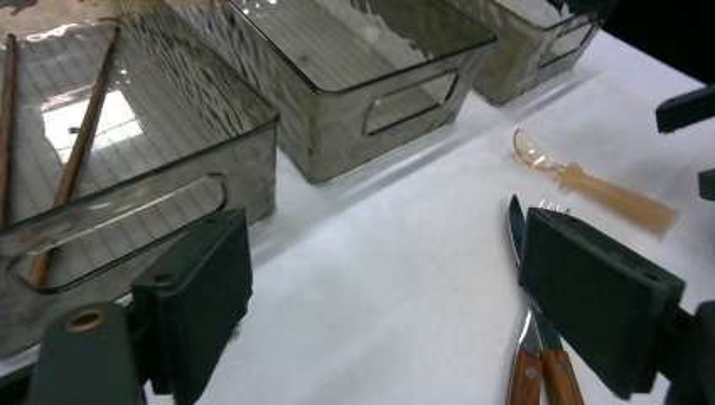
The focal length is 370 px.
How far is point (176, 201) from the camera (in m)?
0.221
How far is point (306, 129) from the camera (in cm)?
21.6
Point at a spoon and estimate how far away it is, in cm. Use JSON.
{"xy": [636, 206], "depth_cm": 26.8}
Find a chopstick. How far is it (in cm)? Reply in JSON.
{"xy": [41, 265], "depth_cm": 18.0}
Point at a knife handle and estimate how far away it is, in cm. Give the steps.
Location: (525, 388)
Edge pixels: (511, 377), (539, 381)
Size in pixels = √((539 - 511)² + (381 - 377)²) = 28 px
True size ≈ 1.4 cm
Depth = focal length · true size / size in pixels = 370 · 1.4 / 28 = 18.5 cm
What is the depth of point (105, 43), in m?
0.300
